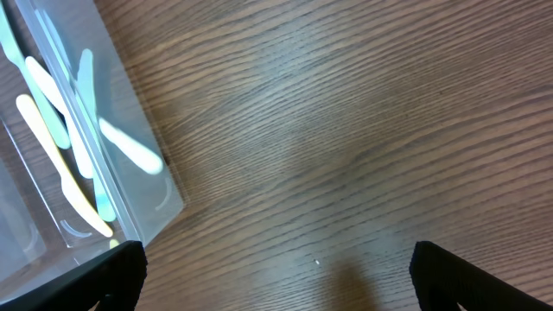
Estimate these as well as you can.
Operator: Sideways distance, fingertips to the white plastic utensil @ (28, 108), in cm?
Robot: Roughly 26.1 centimetres to the left for the white plastic utensil @ (28, 108).
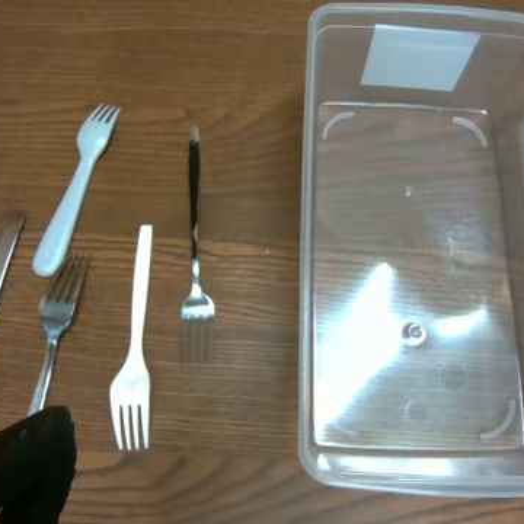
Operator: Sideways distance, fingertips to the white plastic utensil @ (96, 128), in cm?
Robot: Roughly 17.7 centimetres to the left for the white plastic utensil @ (96, 128).
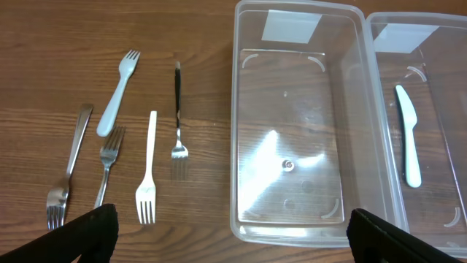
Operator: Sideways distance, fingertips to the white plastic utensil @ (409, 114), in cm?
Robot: Roughly 29.2 centimetres to the right for the white plastic utensil @ (409, 114).
